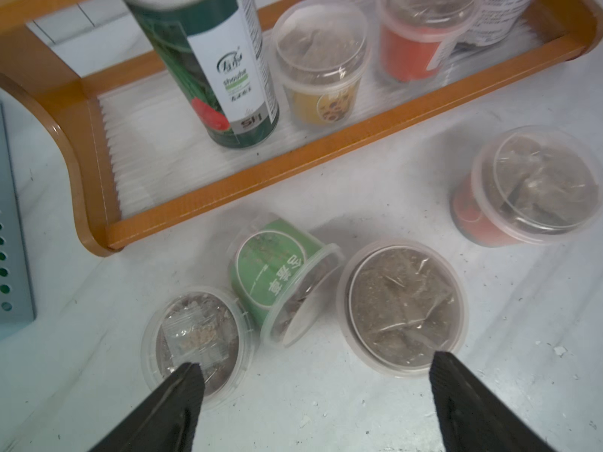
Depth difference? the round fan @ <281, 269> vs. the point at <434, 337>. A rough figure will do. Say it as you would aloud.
not in this picture
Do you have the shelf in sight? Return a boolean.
true
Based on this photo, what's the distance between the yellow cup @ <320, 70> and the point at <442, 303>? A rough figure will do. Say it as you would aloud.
six inches
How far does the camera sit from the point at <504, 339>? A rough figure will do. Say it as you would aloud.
eight inches
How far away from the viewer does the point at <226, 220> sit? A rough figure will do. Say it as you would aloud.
nine inches
